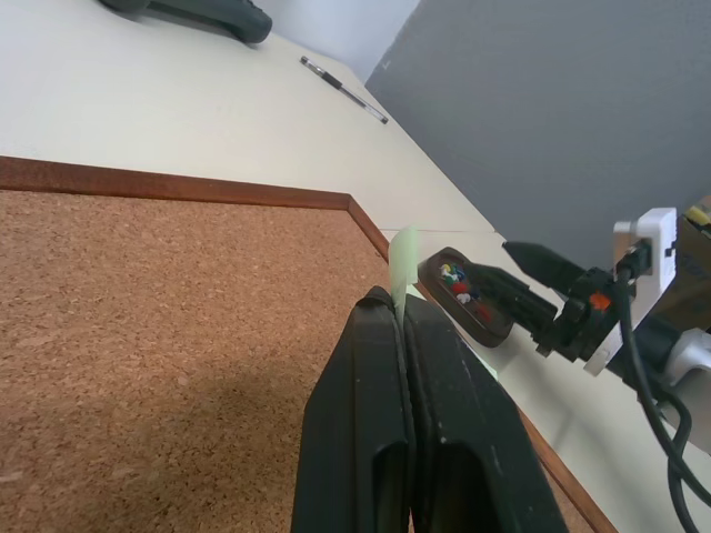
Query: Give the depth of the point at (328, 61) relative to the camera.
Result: The range from the camera to the point at (328, 61) is 69.1 centimetres.
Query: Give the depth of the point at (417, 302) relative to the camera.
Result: The range from the camera to the point at (417, 302) is 8.7 centimetres.
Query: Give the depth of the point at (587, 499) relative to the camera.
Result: The range from the camera to the point at (587, 499) is 26.3 centimetres.
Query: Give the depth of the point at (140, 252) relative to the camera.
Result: The range from the camera to the point at (140, 252) is 19.3 centimetres.
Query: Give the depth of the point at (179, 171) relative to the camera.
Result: The range from the camera to the point at (179, 171) is 24.5 centimetres.
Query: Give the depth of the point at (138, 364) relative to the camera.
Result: The range from the camera to the point at (138, 364) is 15.7 centimetres.
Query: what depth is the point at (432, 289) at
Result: The point at (432, 289) is at a depth of 34.1 centimetres.
